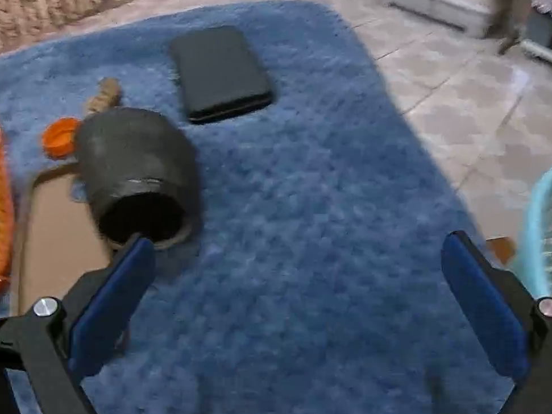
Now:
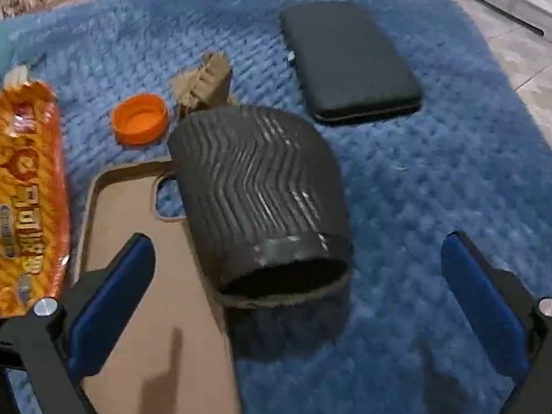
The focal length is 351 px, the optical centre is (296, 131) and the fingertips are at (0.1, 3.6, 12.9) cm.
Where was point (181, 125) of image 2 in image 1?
[79, 129]
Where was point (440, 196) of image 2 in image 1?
[280, 164]
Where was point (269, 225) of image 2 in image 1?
[122, 176]
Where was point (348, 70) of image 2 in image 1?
[215, 80]
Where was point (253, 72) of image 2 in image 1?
[147, 93]
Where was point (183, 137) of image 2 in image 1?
[79, 134]
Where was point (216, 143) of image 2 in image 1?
[99, 133]
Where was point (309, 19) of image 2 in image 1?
[191, 44]
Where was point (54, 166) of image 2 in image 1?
[2, 173]
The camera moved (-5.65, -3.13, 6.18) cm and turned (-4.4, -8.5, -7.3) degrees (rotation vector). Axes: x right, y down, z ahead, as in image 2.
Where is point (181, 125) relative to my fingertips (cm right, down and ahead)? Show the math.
Match in image 1: (79, 129)
Lens distortion: too large to triangulate
Depth by eye ≈ 14.8 cm
Right of the camera ≈ -5.1 cm
Down from the camera ≈ -0.2 cm
From the fingertips = (right, down, depth) - fingertips = (-5.1, -0.2, 14.8) - (0.1, 3.6, 12.9) = (-5.2, -3.8, 1.9) cm
Between the fingers? no
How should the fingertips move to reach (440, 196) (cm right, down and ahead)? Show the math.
Match in image 1: (280, 164)
Lens distortion: too large to triangulate
Depth by eye ≈ 18.2 cm
Right of the camera ≈ 8.0 cm
Down from the camera ≈ 3.7 cm
From the fingertips = (right, down, depth) - fingertips = (8.0, 3.7, 18.2) - (0.1, 3.6, 12.9) = (7.9, 0.1, 5.3) cm
Between the fingers? no
